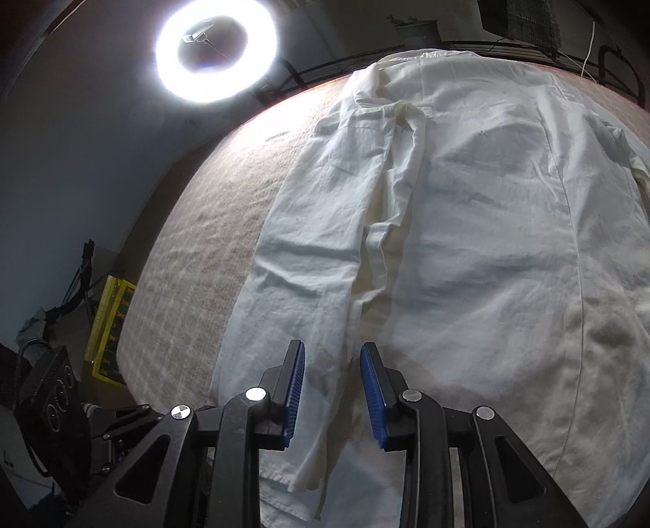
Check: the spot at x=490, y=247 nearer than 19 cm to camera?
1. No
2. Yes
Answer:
2.
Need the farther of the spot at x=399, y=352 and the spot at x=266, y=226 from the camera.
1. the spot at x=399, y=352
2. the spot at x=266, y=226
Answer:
2.
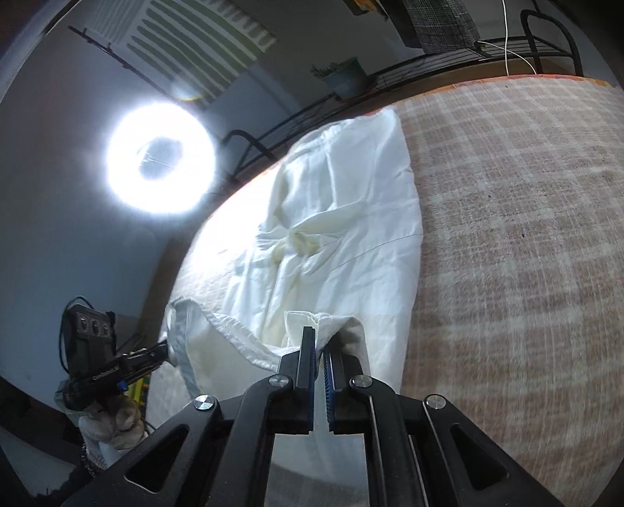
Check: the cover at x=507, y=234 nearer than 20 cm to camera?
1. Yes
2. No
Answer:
1.
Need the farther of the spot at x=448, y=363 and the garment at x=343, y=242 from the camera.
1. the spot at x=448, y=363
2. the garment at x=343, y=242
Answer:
2.
